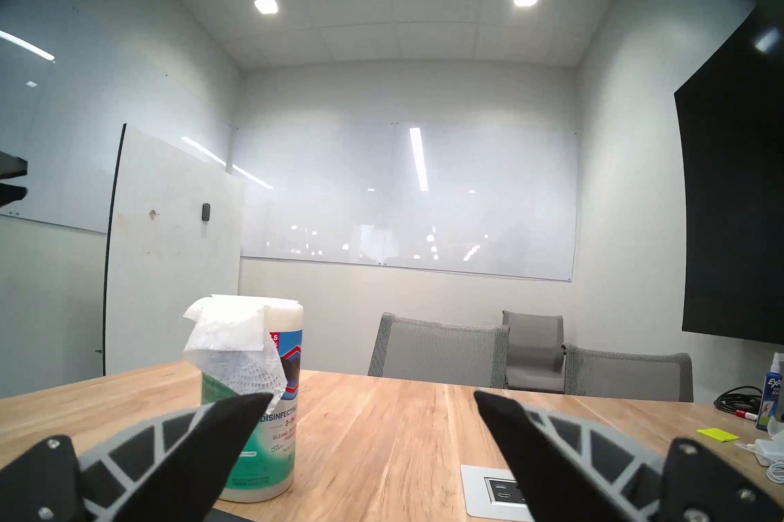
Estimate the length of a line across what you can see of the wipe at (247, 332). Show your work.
Actual size ≈ 8.1 cm
Opposite edges: (216, 379), (264, 307)
Apparent size = √((264 − 216)² + (379 − 307)²) = 87 px
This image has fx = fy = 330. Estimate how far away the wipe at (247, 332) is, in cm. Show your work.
Depth = focal length × actual size ÷ apparent size = 330 × 8.1 ÷ 87 = 30.7 cm
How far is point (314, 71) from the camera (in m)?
2.835
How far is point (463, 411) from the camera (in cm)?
70.3
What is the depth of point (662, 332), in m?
1.319
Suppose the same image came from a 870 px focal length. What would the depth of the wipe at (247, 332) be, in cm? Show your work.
Depth = focal length × actual size ÷ apparent size = 870 × 8.1 ÷ 87 = 81.0 cm
